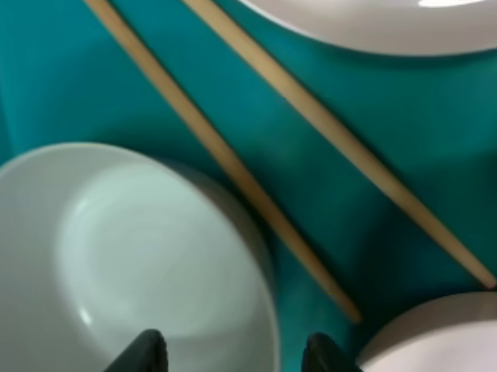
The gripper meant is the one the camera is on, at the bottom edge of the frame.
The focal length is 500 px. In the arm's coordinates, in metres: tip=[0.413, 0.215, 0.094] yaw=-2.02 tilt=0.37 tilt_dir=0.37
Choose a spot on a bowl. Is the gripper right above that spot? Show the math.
Bowl: pixel (107, 249)
Going straight down, the gripper lands at: (303, 225)
Gap right in the image ≈ -0.081 m
Gap up in the image ≈ -0.017 m
Image right, in the arm's axes = (cos(yaw), sin(yaw)) = (cos(-2.02), sin(-2.02)) = (-0.434, -0.901)
Image up, in the arm's axes = (-sin(yaw), cos(yaw)) = (0.901, -0.434)
Move = gap right × image right + gap up × image up = -0.081 × (-0.434, -0.901) + (-0.017) × (0.901, -0.434) = (0.020, 0.080) m
Target = tip + move = (0.413, 0.215) + (0.020, 0.080) = (0.433, 0.295) m
Length of the move = √(0.020² + 0.080²) = 0.082 m
Lined up (within 0.02 m)? 0.082 ≥ 0.02, so no
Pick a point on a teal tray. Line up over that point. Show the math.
Teal tray: pixel (48, 87)
Going straight down, the gripper lands at: (303, 225)
Gap right in the image ≈ -0.106 m
Gap up in the image ≈ 0.050 m
Image right, in the arm's axes = (cos(yaw), sin(yaw)) = (cos(-2.02), sin(-2.02)) = (-0.434, -0.901)
Image up, in the arm's axes = (-sin(yaw), cos(yaw)) = (0.901, -0.434)
Move = gap right × image right + gap up × image up = -0.106 × (-0.434, -0.901) + 0.050 × (0.901, -0.434) = (0.091, 0.074) m
Target = tip + move = (0.413, 0.215) + (0.091, 0.074) = (0.504, 0.289) m
Length of the move = √(0.091² + 0.074²) = 0.117 m
Lined up already (within 0.02 m)? 0.117 ≥ 0.02, so no
